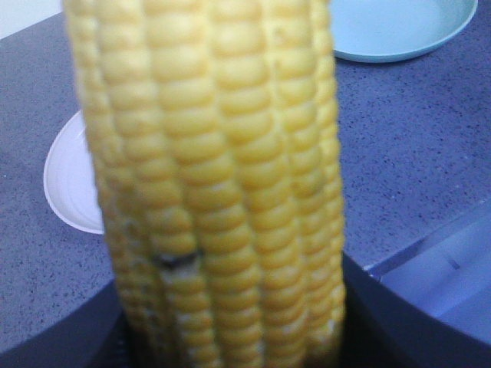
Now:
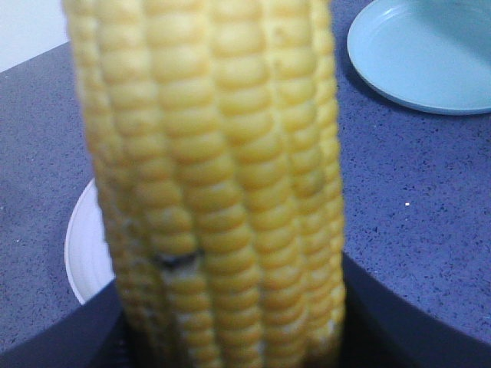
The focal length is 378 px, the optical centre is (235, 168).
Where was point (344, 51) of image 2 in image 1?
hidden
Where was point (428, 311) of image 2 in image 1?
hidden
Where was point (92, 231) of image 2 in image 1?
[68, 163]
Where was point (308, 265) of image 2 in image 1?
moved
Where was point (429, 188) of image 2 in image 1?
[352, 121]
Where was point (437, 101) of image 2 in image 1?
[368, 53]
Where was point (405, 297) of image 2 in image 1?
hidden
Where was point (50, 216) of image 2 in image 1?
[33, 156]
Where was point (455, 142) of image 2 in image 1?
[378, 85]
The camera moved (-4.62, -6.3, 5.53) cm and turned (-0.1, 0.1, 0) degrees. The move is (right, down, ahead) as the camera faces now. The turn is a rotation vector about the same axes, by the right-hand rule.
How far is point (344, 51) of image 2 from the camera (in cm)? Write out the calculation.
Same point in image 1: hidden, so can't triangulate
Depth ~ 42.8 cm
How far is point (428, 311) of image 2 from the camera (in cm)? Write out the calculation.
Same point in image 1: hidden, so can't triangulate
Depth ~ 26.7 cm
